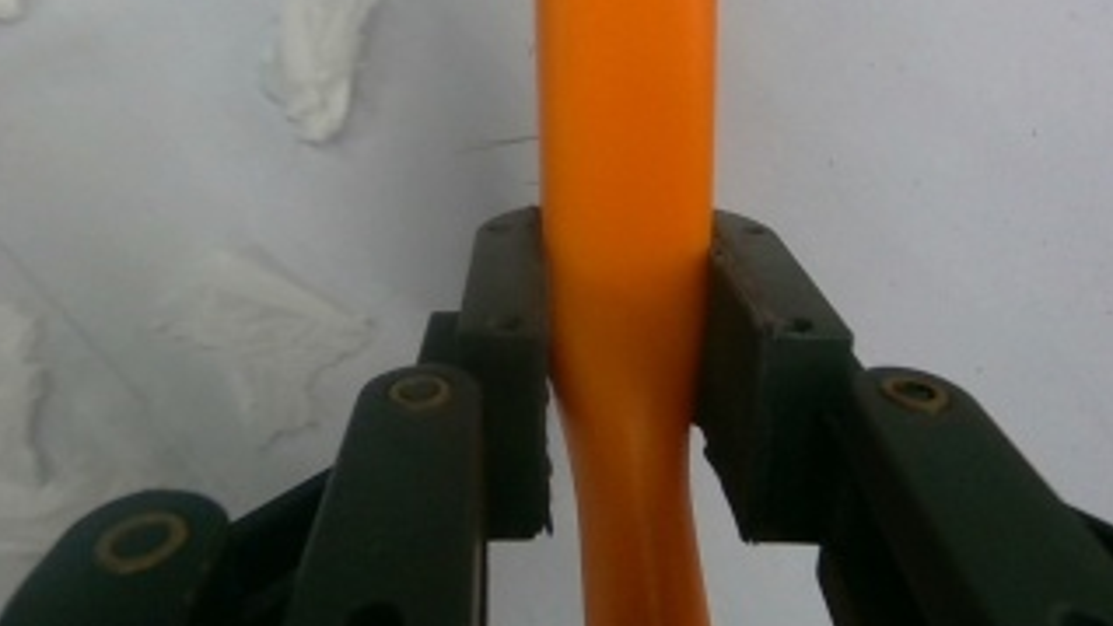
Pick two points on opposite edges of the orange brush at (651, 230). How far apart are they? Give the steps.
Physical size ≈ 2.0 cm
Endpoints: (544, 230), (712, 230)
Apparent size = 712 − 544 = 168 px
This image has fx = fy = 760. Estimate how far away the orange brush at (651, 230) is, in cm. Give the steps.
Distance from the camera = focal length × physical size ÷ apparent size = 760 × 2.0 ÷ 168 = 9.0 cm
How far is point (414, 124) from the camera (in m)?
0.202
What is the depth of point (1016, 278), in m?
0.216
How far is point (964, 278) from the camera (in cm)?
21.4
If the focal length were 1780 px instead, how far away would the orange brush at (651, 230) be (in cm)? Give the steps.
Distance from the camera = focal length × physical size ÷ apparent size = 1780 × 2.0 ÷ 168 = 21.2 cm
